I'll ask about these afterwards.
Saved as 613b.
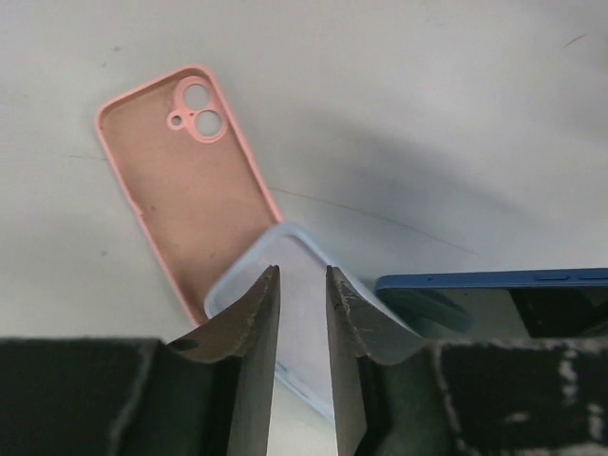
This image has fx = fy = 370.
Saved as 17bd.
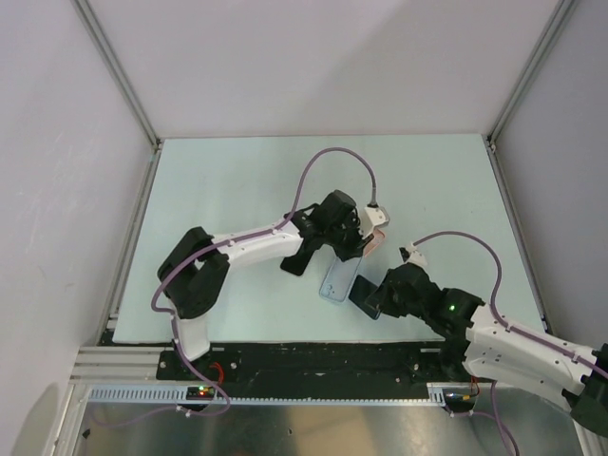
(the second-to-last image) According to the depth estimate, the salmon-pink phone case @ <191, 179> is 22 cm from the camera.
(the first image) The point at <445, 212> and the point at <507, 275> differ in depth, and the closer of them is the point at <507, 275>.
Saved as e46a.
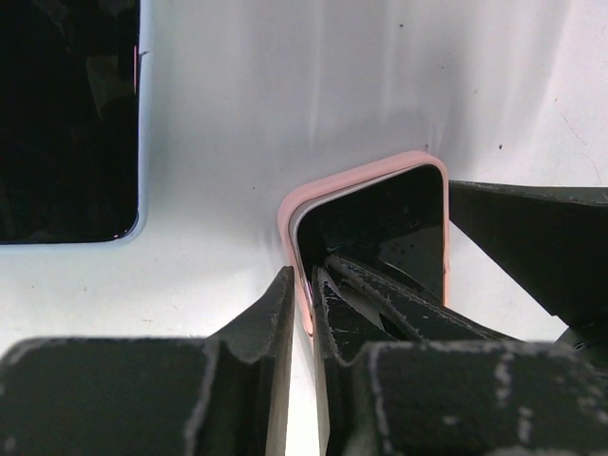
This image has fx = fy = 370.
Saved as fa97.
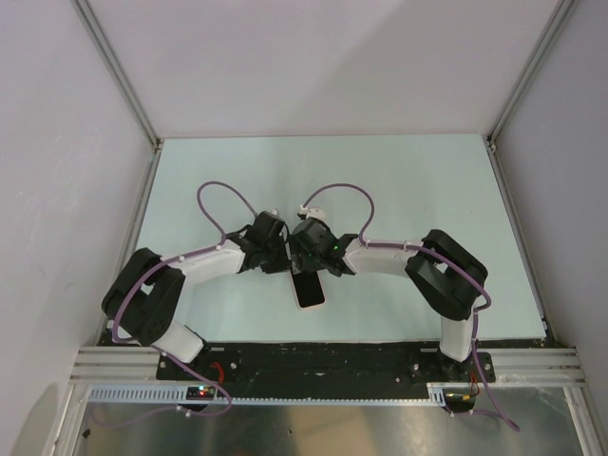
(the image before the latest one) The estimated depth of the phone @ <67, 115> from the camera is 10 cm.
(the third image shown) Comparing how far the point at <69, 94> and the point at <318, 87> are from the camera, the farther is the point at <318, 87>.
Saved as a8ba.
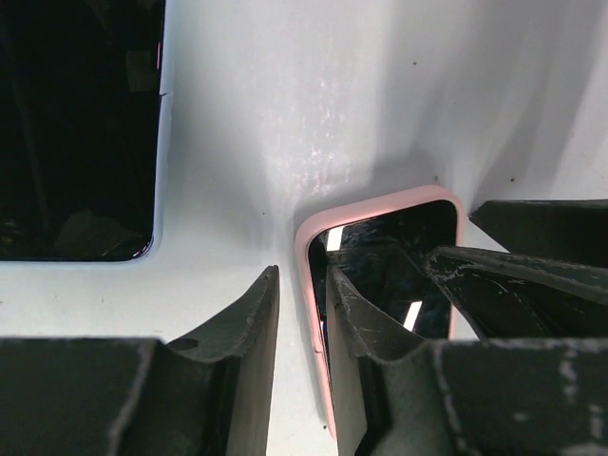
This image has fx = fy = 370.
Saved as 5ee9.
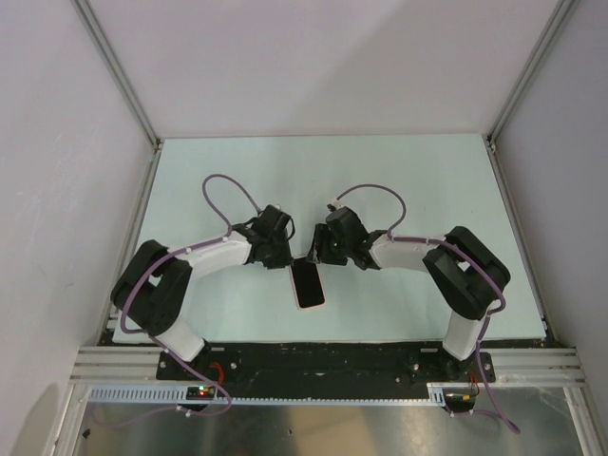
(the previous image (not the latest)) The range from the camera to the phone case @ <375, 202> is 16 cm.
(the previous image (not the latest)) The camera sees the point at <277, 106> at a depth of 13 cm.
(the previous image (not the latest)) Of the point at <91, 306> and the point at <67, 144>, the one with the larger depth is the point at <91, 306>.
